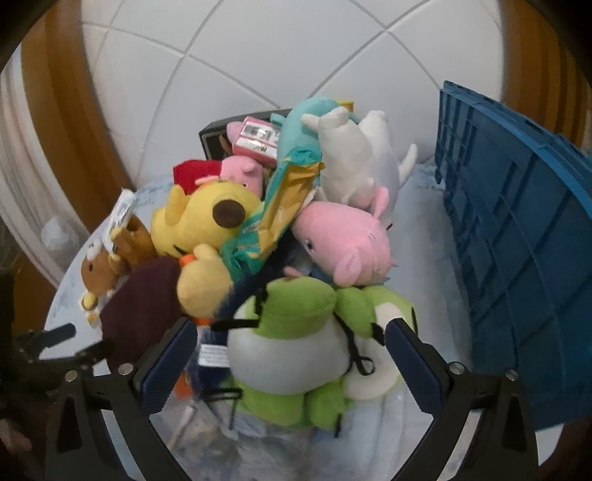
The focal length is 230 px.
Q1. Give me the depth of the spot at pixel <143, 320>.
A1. 21.6 centimetres

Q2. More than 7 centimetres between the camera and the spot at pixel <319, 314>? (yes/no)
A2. yes

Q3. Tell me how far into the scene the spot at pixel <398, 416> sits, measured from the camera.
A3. 21.4 centimetres

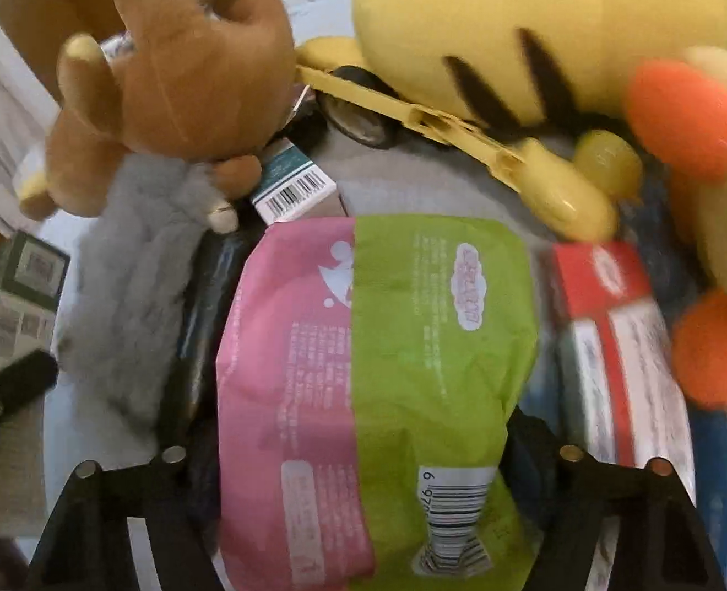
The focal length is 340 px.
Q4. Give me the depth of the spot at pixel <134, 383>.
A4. 10.0 centimetres

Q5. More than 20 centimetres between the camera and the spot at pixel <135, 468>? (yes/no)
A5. no

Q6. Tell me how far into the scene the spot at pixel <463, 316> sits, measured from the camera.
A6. 9.0 centimetres

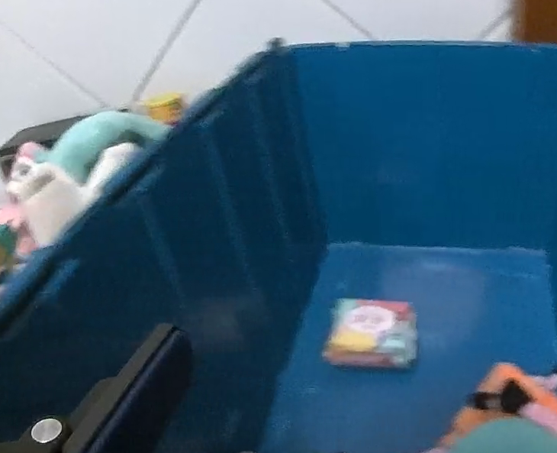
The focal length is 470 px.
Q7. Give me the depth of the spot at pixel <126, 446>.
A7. 8.2 centimetres

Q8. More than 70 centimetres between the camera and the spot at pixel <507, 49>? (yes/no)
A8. no

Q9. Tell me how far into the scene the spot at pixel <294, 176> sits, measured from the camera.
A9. 57.6 centimetres

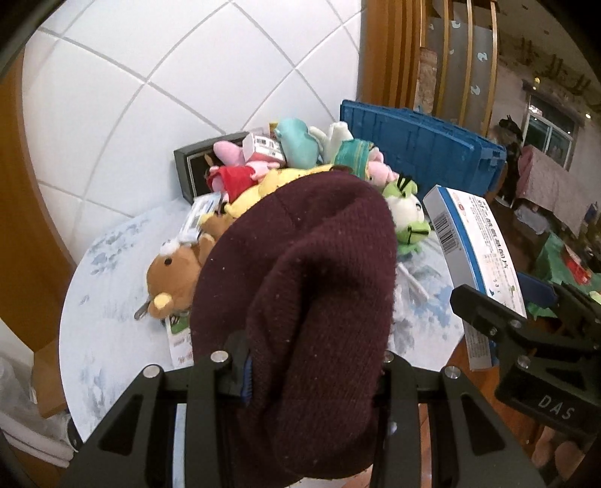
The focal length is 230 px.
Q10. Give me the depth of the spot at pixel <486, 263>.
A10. 10.9 centimetres

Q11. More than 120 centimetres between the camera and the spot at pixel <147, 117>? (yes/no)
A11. no

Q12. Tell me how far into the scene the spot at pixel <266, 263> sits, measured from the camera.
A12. 10.9 centimetres

